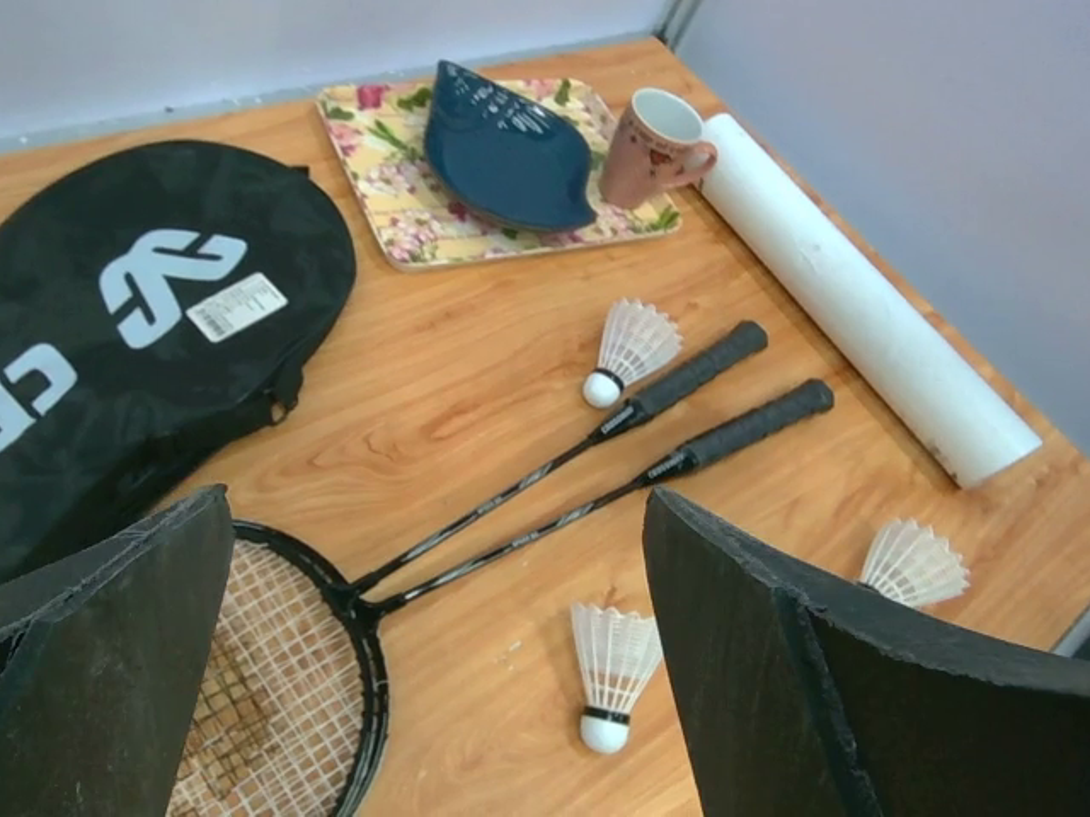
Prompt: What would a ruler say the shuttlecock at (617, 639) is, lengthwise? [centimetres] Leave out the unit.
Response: 7.4

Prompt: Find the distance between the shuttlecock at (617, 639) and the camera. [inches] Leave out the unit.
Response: 16.2

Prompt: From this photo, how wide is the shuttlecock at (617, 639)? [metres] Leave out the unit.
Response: 0.039

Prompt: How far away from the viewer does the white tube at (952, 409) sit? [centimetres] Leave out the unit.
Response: 57.9

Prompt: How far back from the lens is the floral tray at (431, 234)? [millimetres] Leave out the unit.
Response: 600

